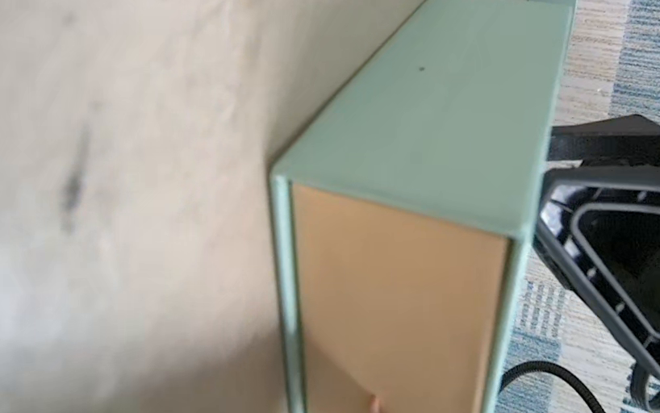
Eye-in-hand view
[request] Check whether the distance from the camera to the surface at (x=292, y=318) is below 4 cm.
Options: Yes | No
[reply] No
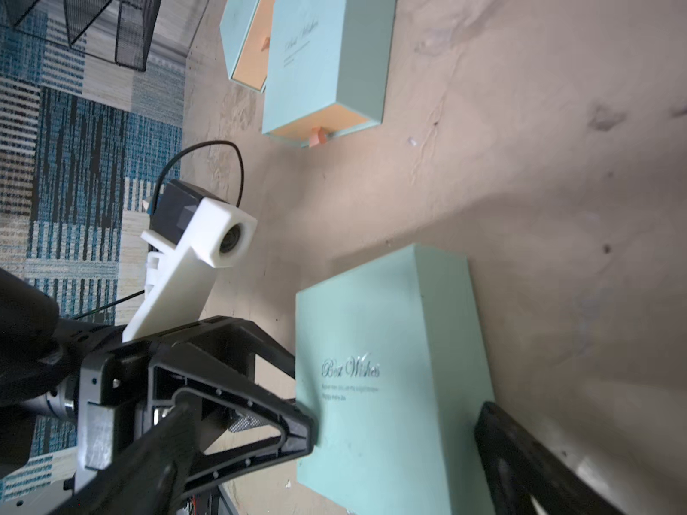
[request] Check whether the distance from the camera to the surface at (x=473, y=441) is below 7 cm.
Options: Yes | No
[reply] No
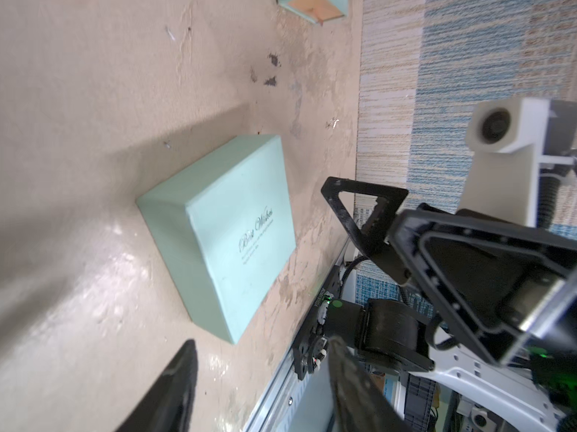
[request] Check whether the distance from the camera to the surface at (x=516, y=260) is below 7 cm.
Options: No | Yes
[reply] No
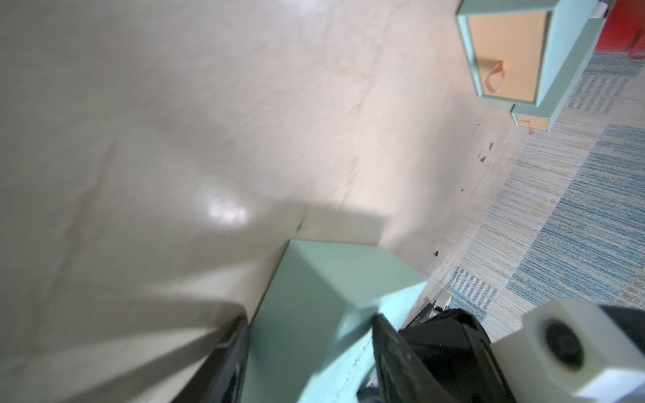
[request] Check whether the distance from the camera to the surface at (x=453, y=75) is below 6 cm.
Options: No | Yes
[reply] No
